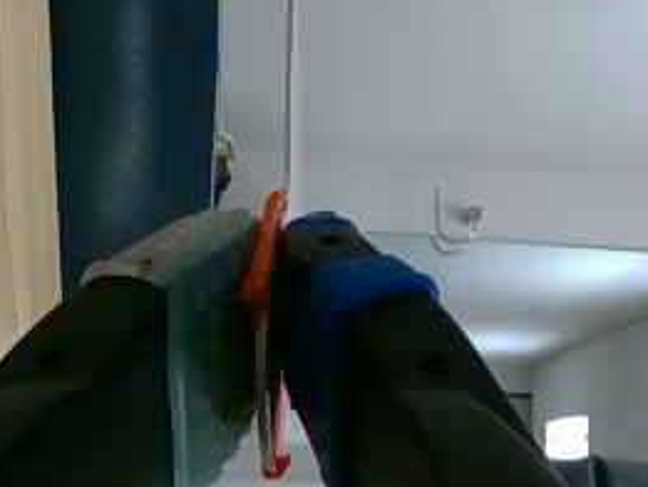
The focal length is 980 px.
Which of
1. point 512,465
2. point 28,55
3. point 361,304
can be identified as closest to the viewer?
point 512,465

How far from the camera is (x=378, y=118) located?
2.513 metres

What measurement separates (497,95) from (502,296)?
0.818 metres

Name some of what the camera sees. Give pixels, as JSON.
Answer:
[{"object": "paddle", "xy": [291, 80]}]

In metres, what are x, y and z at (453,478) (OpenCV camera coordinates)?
(0.010, 0.018, 0.074)

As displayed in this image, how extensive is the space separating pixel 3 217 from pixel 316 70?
1.853m

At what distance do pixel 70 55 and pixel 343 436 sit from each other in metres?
0.500

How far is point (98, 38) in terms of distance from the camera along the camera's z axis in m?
0.571

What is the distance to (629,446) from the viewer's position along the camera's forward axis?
2.832 meters

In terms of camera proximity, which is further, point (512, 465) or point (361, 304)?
point (361, 304)

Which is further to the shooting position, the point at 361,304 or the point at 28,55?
the point at 28,55

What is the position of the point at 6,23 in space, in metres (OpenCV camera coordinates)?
(-0.151, -0.105, 0.465)

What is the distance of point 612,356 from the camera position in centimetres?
300.9

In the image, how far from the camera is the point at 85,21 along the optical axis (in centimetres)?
56.2

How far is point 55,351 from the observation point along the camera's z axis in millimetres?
90

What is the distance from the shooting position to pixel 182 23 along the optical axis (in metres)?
0.608

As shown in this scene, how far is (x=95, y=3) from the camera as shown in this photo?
56.2cm

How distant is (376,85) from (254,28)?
35.6 centimetres
